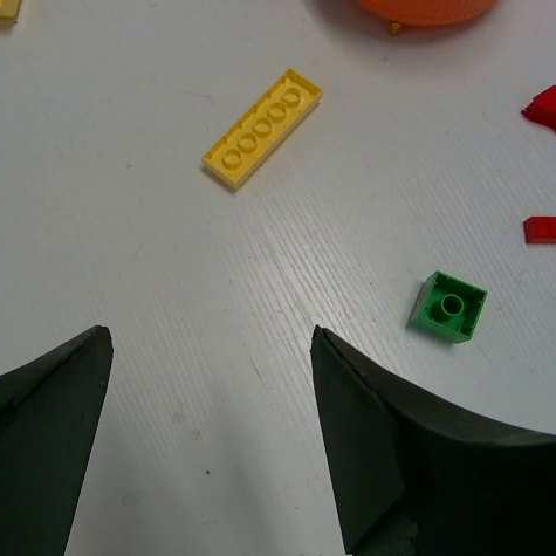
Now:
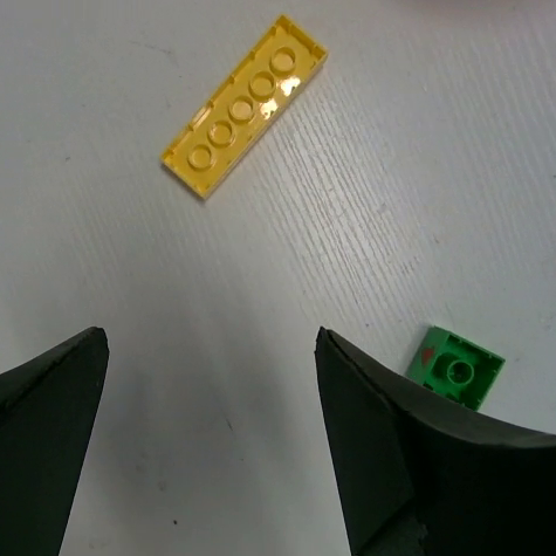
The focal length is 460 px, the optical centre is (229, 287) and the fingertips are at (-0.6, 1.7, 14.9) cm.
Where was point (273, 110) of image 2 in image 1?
[286, 127]
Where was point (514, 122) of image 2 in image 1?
[463, 136]
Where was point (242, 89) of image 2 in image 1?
[263, 114]
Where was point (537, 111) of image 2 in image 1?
[478, 129]
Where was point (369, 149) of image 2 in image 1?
[358, 155]
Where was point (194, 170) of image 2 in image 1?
[227, 167]
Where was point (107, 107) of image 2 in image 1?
[160, 130]
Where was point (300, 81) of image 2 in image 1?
[304, 109]
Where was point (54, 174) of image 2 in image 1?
[117, 177]
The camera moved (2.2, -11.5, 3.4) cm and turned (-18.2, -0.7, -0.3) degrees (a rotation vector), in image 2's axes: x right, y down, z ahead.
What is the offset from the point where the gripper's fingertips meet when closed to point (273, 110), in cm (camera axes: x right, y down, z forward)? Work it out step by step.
Match in image 1: (286, 127)
Lens distortion: small
Corrected for the turn = (286, 127) rotated by (18.2, 0.7, 0.3) degrees = (305, -65)
Shift in y = -65 - 110 = -175 px
Pixels from centre = -65 - 287 = -352 px
Depth = (focal length * move down - pixels from centre * move ahead) / shift = (460 * (-11.5) - (-352) * 3.4) / (-175) = (-5290 - (-1196.8)) / (-175) = -4093.2 / (-175) = 23.4 cm
Right of the camera = (x - centre x) * depth / focal length = (273 - 229) * 23.4 / 460 = 2.2 cm
Down from the camera = (y - centre y) * depth / focal length = (110 - 287) * 23.4 / 460 = -9.0 cm
From the fingertips = (right, down, depth) - fingertips = (2.2, -9.0, 23.4) - (-0.6, 1.7, 14.9) = (2.8, -10.7, 8.5) cm
Between the fingers? no
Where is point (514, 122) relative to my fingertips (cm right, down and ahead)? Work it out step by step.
Match in image 1: (463, 136)
Lens distortion: small
Corrected for the turn = (463, 136) rotated by (18.2, 0.7, 0.3) degrees = (515, -52)
Shift in y = -52 - 122 = -174 px
Pixels from centre = -52 - 287 = -339 px
Depth = (focal length * move down - pixels from centre * move ahead) / shift = (460 * (-11.5) - (-339) * 3.4) / (-174) = (-5290 - (-1152.6)) / (-174) = -4137.4 / (-174) = 23.8 cm
Right of the camera ~ 14.9 cm
Down from the camera ~ -8.7 cm
From the fingertips = (right, down, depth) - fingertips = (14.9, -8.7, 23.8) - (-0.6, 1.7, 14.9) = (15.5, -10.4, 8.9) cm
Between the fingers? no
